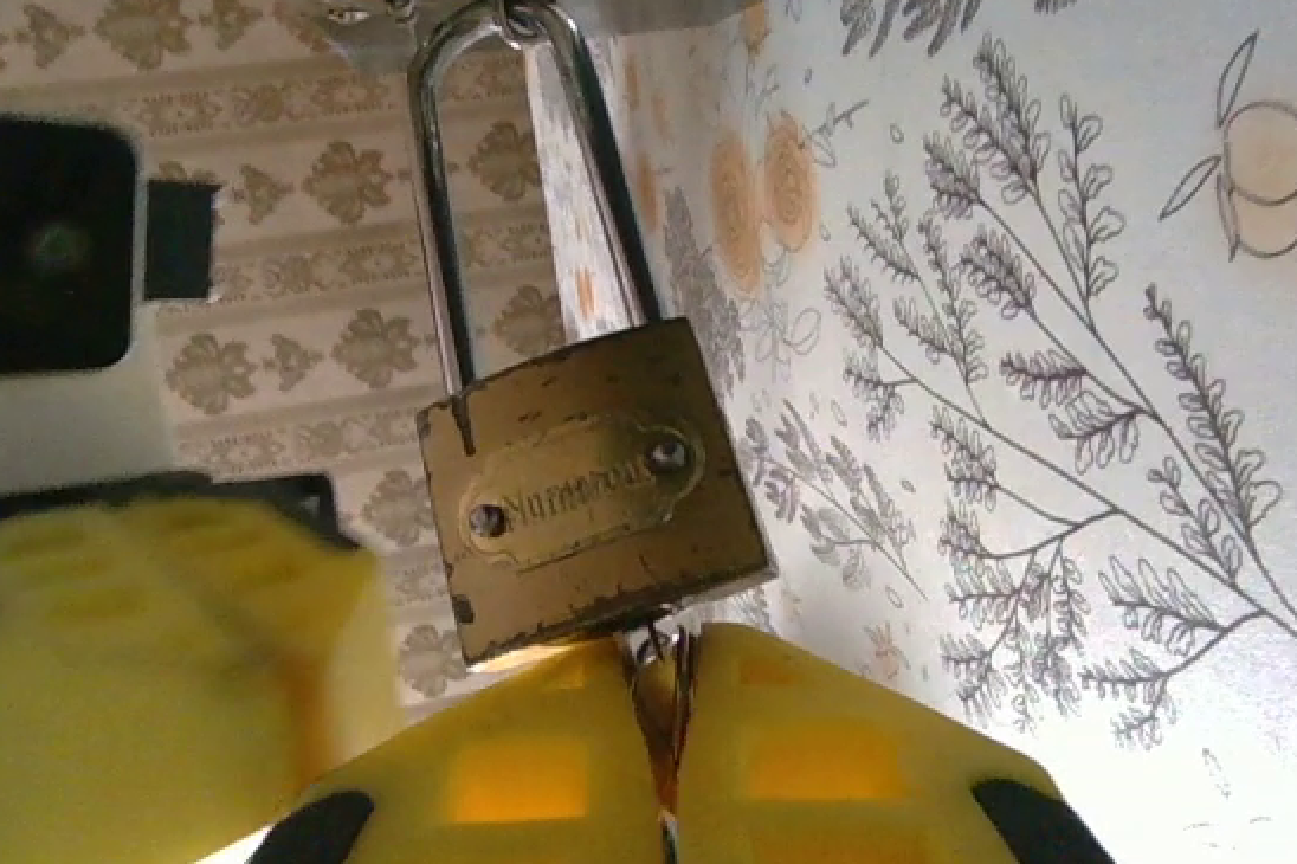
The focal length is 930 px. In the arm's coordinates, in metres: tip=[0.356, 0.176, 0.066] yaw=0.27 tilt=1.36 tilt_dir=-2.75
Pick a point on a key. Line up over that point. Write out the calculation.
Key: pixel (661, 673)
Spot straight below the gripper: (669, 680)
Gap right in the image ≈ 0.008 m
Gap up in the image ≈ 0.011 m
Image right, in the arm's axes = (cos(yaw), sin(yaw)) = (cos(0.27), sin(0.27)) = (0.964, 0.267)
Image up, in the arm's axes = (-sin(yaw), cos(yaw)) = (-0.267, 0.964)
Move = gap right · image right + gap up · image up = 0.008 · (0.964, 0.267) + 0.011 · (-0.267, 0.964) = (0.005, 0.013) m
Target = tip + move = (0.356, 0.176) + (0.005, 0.013) = (0.361, 0.189) m
Distance to move = √(0.005² + 0.013²) = 0.014 m
Already lined up (within 0.02 m)? 0.014 < 0.02, so yes
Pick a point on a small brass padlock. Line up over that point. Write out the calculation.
Small brass padlock: pixel (592, 507)
Spot straight below the gripper: (669, 680)
Gap right in the image ≈ -0.006 m
Gap up in the image ≈ 0.019 m
Image right, in the arm's axes = (cos(yaw), sin(yaw)) = (cos(0.27), sin(0.27)) = (0.964, 0.267)
Image up, in the arm's axes = (-sin(yaw), cos(yaw)) = (-0.267, 0.964)
Move = gap right · image right + gap up · image up = -0.006 · (0.964, 0.267) + 0.019 · (-0.267, 0.964) = (-0.011, 0.017) m
Target = tip + move = (0.356, 0.176) + (-0.011, 0.017) = (0.345, 0.193) m
Distance to move = √((-0.011)² + 0.017²) = 0.02025 m
Already lined up (within 0.02 m)? 0.02025 ≥ 0.02, so no
